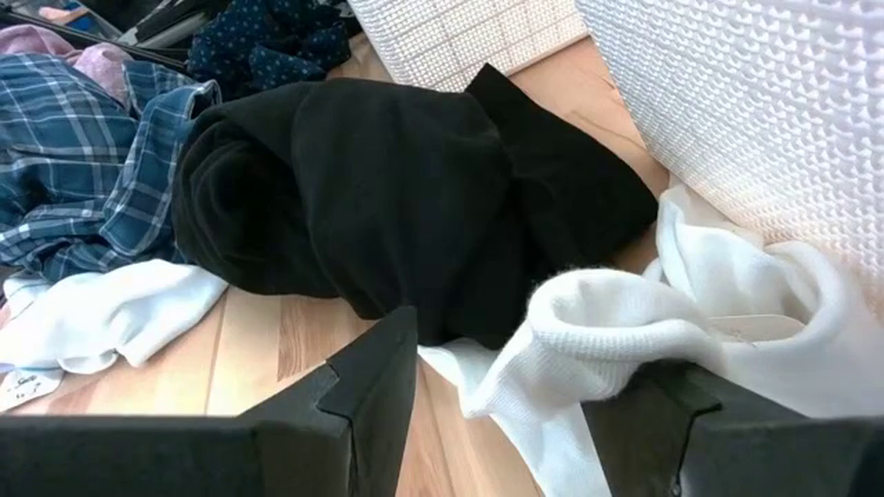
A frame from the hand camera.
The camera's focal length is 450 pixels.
left/right shift for the white sock at x=663, y=325:
right by 0.02 m
camera range to the white sock at x=663, y=325:
0.07 m
Camera frame vertical offset sign from the gripper's centerline for the white sock at x=663, y=325:
up
